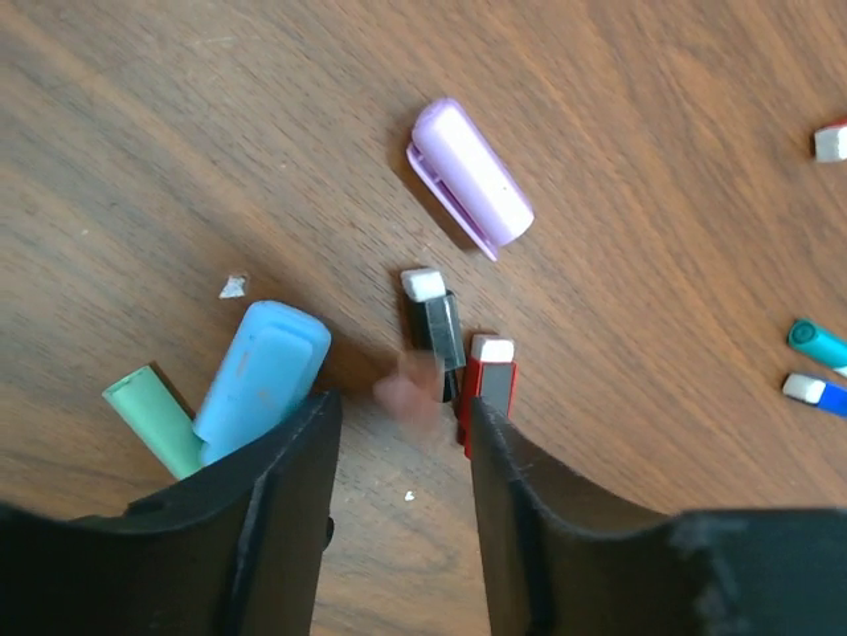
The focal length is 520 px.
Moving forward 4 cm along where it's aimed, does the hand stay short of the black cap located at (440, 325)? (Y/N)
=> N
What is the separation between the fingertips and the lilac cap located at (470, 172) (cm)? Round it. Tell me briefly.
=> It's 7 cm.
i need the depth for the blurred pink cap located at (412, 383)
Answer in cm. Round it. Tell me briefly.
=> Its depth is about 16 cm.
Which way to the light blue cap located at (265, 378) from the tool tip, left or right? Tell me briefly.
=> Looks like left.
What left-right shift would put the TCP in line with the red cap located at (490, 383) (cm)? Round it. Tell me briefly.
=> Best guess: 3 cm right.
Which way is the green cap located at (151, 416) from the gripper, left or right? Tell me briefly.
=> That's left.
Which way is the black cap located at (440, 325) from the gripper, left or right? Tell me briefly.
=> Looks like right.
What is the remaining forward travel for the fingers to reach the red cap located at (490, 383) (cm)? Round it. Tell me briefly.
=> 1 cm more.
